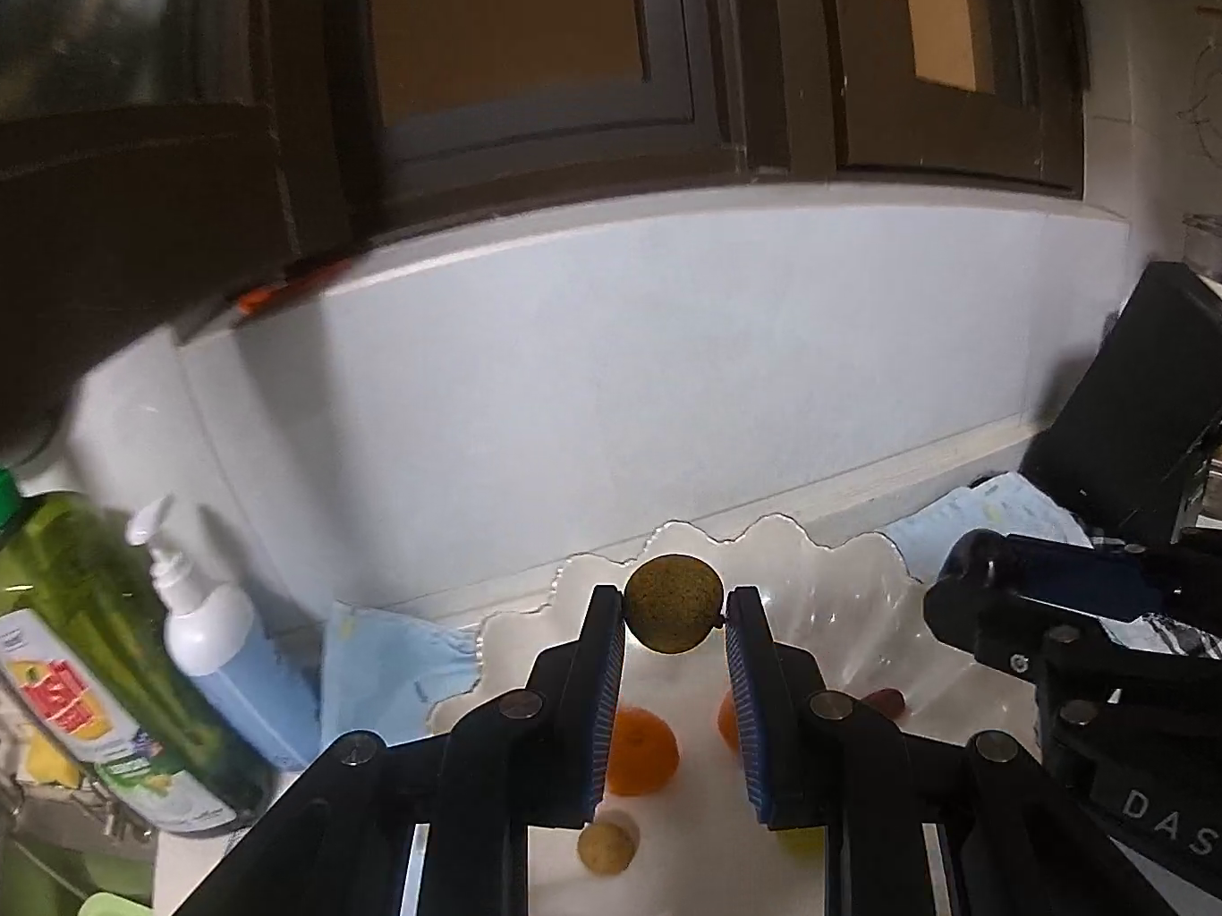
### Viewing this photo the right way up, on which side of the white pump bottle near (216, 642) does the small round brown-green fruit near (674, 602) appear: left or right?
Right.

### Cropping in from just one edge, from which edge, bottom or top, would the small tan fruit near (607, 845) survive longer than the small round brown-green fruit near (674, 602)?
Top.

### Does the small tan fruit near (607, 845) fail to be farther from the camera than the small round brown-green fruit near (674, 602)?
No.

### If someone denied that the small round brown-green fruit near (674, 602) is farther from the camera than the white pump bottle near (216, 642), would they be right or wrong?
Right.

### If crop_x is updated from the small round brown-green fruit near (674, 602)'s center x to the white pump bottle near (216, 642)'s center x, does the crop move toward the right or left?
Left.

